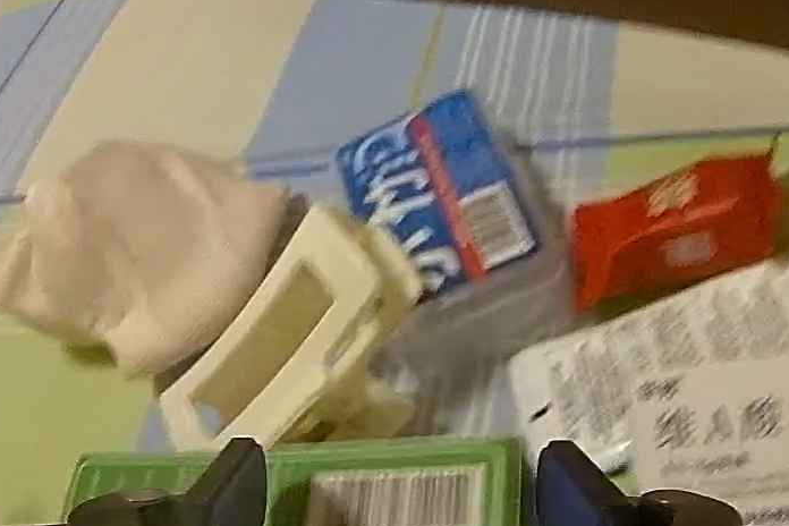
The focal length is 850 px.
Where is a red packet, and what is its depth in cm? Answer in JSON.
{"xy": [672, 228], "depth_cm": 21.3}
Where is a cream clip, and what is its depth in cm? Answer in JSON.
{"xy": [286, 345], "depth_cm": 22.5}
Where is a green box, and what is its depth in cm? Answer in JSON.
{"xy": [379, 497], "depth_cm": 16.6}
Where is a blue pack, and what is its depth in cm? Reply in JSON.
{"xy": [448, 184], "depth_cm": 24.6}
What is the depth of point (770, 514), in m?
0.161
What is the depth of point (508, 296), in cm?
22.5
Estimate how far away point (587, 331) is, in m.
0.229
